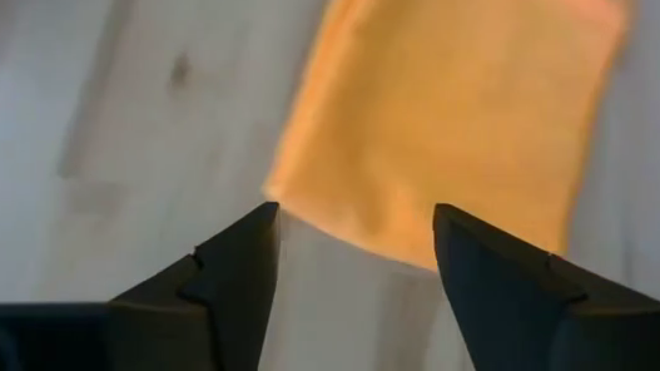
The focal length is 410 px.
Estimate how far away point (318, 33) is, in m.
0.232
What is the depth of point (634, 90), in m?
0.243
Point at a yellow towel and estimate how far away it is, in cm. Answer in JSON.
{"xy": [474, 24], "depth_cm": 23.3}
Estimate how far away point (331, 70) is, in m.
0.207
